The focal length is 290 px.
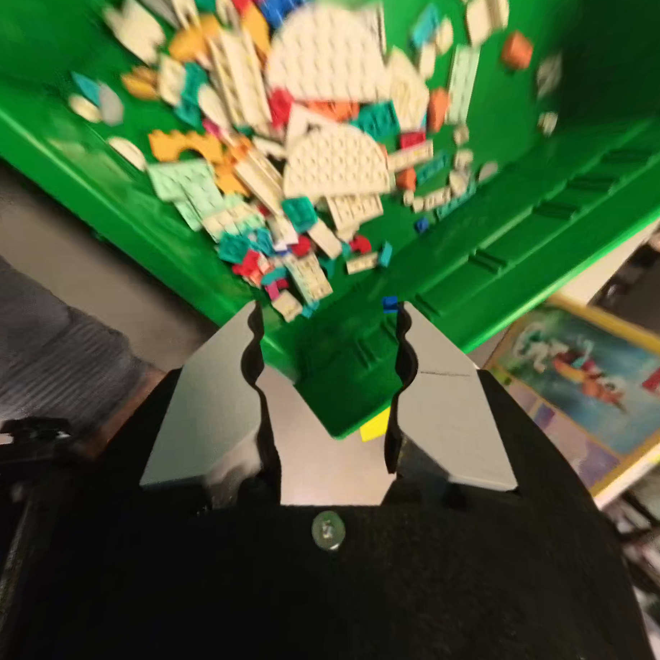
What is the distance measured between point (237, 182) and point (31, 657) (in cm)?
17.7

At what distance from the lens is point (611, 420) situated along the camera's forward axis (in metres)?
0.227

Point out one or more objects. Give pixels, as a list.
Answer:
- small blue brick (389, 304)

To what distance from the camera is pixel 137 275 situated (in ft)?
0.605

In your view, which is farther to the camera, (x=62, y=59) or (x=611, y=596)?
(x=62, y=59)

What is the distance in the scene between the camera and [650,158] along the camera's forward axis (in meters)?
0.147

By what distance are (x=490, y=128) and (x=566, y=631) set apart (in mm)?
246

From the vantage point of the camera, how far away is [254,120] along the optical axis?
14.5 centimetres

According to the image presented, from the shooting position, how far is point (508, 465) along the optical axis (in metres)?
0.064

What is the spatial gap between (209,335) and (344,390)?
114mm

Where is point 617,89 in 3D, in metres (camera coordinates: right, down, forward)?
(0.177, -0.148, 0.177)

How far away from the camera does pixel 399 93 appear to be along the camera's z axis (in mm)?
162

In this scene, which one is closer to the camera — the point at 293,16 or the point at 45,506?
the point at 45,506

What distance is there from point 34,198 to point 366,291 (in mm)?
197

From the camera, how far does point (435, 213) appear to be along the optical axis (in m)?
0.213

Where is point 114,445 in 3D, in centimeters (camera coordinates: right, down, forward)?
(-5.1, 2.7, 6.9)

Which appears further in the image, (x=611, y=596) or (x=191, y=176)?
(x=191, y=176)

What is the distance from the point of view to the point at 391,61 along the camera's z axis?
0.152 meters
